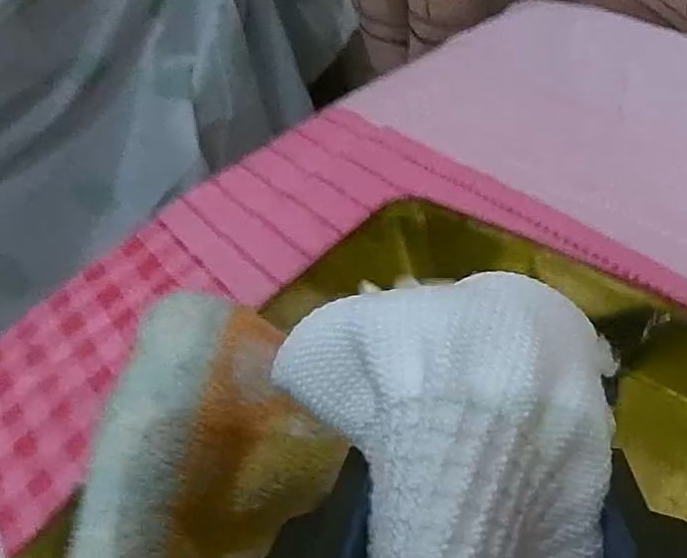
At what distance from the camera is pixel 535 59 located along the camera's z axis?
0.385 metres

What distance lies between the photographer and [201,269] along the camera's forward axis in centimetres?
31.4

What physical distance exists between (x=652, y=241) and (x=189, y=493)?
8.71 inches

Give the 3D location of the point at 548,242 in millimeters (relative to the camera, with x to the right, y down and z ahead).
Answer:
(92, -17, 266)

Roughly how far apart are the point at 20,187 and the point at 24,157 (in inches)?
1.43

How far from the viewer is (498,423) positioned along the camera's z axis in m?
0.095

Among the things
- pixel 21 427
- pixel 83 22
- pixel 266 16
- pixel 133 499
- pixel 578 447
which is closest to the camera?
pixel 578 447

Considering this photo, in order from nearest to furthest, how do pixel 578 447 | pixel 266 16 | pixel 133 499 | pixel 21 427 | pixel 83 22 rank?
1. pixel 578 447
2. pixel 133 499
3. pixel 21 427
4. pixel 83 22
5. pixel 266 16

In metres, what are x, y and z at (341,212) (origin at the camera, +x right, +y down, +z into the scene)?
(-0.002, -0.034, 0.317)

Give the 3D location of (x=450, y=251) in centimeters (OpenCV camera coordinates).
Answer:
(4.0, -1.0, 22.9)

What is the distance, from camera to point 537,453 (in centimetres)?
9.5

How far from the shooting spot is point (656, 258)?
24.1 centimetres

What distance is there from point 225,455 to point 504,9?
0.452 m

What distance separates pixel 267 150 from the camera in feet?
1.239

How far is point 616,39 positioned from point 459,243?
0.270m

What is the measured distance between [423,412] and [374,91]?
0.335 m

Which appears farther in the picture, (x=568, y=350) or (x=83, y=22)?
(x=83, y=22)

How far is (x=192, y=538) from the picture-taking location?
125 millimetres

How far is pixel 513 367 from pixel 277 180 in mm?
270

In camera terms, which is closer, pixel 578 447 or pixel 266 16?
pixel 578 447

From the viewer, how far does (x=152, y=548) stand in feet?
0.389

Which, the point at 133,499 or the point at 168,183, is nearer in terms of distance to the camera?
the point at 133,499

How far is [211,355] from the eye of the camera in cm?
13.9
